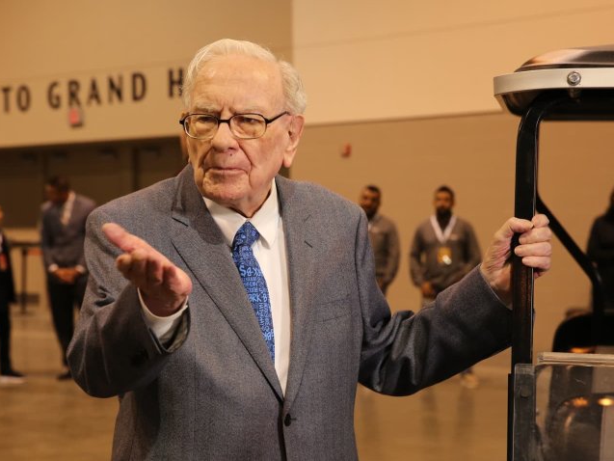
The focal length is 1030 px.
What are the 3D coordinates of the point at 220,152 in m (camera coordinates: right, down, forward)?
(-0.20, -0.18, 2.35)

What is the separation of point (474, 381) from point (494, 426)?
6.24ft

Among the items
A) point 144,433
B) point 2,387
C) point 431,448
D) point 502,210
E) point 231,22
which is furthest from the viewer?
point 231,22

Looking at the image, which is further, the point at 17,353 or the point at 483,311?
the point at 17,353

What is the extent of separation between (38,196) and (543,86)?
15.2 meters

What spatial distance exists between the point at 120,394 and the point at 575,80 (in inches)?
48.9

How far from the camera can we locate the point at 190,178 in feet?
8.24

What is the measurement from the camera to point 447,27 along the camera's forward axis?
11340 mm

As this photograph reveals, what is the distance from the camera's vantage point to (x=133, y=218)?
2.43m

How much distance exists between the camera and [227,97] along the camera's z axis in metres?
2.34

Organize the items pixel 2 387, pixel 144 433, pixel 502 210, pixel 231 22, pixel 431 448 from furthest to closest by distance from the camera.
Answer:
pixel 231 22 > pixel 502 210 > pixel 2 387 > pixel 431 448 > pixel 144 433

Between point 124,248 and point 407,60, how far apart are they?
10.0m

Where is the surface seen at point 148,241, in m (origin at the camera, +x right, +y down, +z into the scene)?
(-0.37, 0.03, 2.41)

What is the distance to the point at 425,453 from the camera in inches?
263

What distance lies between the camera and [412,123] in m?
11.7

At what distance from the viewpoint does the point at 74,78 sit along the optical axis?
14990 millimetres

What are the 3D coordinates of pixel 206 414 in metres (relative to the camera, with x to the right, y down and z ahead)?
(-0.22, 0.41, 2.29)

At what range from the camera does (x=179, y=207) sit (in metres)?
2.48

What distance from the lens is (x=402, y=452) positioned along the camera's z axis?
264 inches

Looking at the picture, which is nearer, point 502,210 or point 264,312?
point 264,312

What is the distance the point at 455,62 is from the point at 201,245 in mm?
9216

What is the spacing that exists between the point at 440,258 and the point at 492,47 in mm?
2777

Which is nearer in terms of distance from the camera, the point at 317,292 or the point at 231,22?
the point at 317,292
